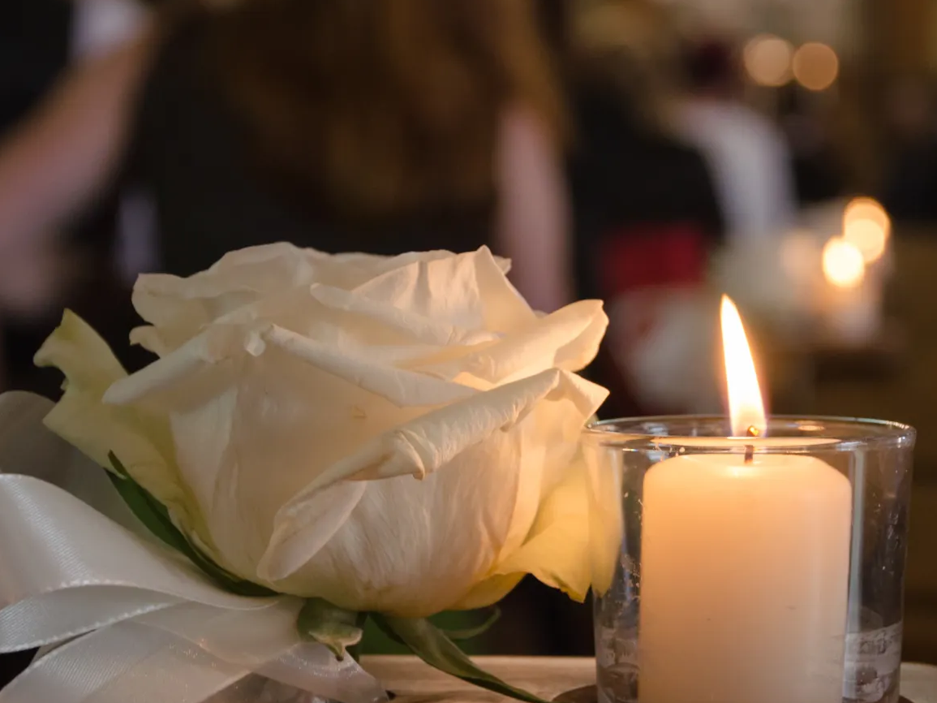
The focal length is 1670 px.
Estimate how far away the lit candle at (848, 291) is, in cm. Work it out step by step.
Opposite edges: (842, 236), (844, 346)
Physical size: about 19.7 cm
Size in the image = sqrt((844 - 842)^2 + (346 - 236)^2) = 110 px
Depth = focal length * physical size / size in the image = 1670 * 19.7 / 110 = 299.1 cm
